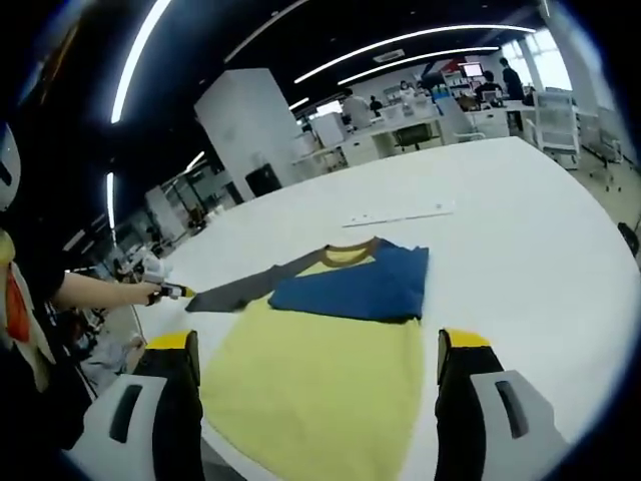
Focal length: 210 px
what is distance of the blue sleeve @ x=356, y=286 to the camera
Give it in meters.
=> Around 0.356 m.
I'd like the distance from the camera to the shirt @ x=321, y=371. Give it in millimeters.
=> It's about 248 mm away.
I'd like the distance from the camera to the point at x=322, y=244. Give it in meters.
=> Approximately 0.541 m.
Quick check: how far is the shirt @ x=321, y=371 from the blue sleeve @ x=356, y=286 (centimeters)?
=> 15.9 cm or so.
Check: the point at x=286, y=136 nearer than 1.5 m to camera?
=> no
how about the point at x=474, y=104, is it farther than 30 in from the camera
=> yes
